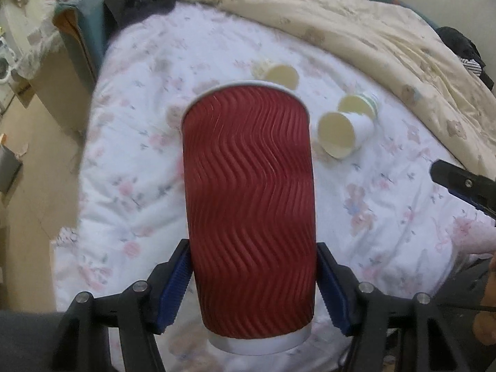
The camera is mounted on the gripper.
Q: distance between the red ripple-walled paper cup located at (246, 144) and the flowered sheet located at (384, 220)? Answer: Estimated: 27.3 cm.
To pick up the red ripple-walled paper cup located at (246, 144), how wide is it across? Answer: Maybe 6.2 cm.
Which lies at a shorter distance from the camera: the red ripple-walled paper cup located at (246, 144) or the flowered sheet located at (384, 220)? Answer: It looks like the red ripple-walled paper cup is nearer.
